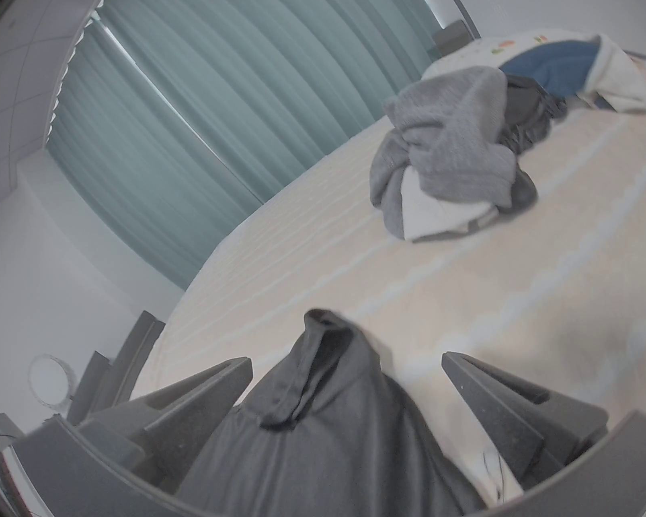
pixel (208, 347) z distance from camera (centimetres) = 41.4
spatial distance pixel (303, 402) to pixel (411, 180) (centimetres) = 25.1
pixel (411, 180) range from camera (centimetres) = 21.5
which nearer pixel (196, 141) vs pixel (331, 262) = pixel (331, 262)
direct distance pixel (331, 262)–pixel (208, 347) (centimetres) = 34.4
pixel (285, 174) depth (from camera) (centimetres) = 139.3
